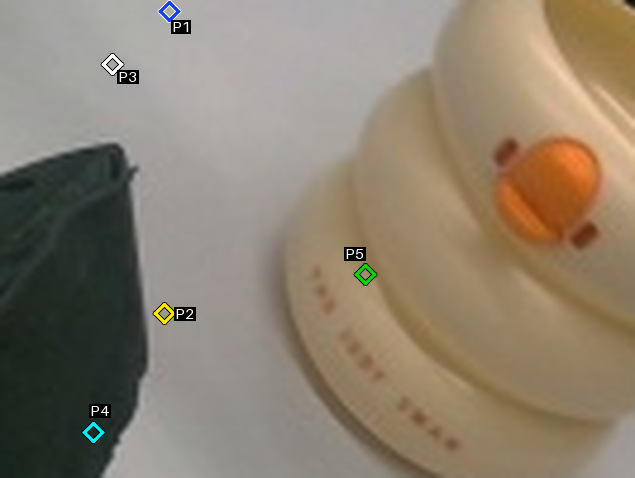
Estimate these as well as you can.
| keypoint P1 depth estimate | 326 millimetres |
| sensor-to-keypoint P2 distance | 249 millimetres |
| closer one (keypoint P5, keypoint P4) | keypoint P4 |
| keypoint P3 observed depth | 295 millimetres |
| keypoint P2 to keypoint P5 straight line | 47 millimetres |
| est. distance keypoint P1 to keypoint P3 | 40 millimetres |
